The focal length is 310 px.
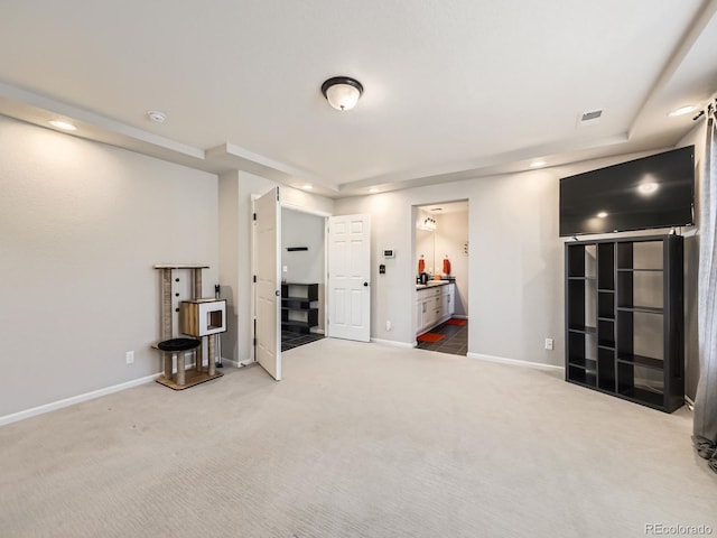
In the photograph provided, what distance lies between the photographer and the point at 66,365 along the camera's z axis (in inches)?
113

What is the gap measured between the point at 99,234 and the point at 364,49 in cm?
301

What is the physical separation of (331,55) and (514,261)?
323cm

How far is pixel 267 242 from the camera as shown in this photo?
3.72m

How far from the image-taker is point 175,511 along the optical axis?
1.63m

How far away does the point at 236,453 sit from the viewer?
2.12m

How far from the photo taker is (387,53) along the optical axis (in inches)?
76.6

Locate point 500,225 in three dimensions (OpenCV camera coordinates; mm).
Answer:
(1852, -564, 4102)

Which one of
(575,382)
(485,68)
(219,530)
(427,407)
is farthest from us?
(575,382)

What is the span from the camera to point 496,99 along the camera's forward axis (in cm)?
248

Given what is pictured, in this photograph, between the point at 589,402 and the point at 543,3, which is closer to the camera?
the point at 543,3

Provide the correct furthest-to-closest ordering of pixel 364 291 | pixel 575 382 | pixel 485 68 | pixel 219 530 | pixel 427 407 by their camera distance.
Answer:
pixel 364 291
pixel 575 382
pixel 427 407
pixel 485 68
pixel 219 530

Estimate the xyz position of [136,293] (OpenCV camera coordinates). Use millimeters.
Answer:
(-2375, 257, 3352)

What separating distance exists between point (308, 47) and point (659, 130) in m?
3.14

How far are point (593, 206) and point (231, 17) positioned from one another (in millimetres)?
3583

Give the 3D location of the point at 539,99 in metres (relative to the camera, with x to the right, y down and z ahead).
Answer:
(1.43, -1.34, 2.48)

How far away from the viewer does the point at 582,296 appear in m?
3.57

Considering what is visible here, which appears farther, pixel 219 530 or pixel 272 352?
pixel 272 352

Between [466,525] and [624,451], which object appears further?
[624,451]

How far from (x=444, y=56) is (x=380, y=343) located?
13.1 ft

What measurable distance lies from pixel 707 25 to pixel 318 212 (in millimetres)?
4408

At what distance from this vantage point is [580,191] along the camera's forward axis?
11.1 feet

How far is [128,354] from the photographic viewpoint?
129 inches
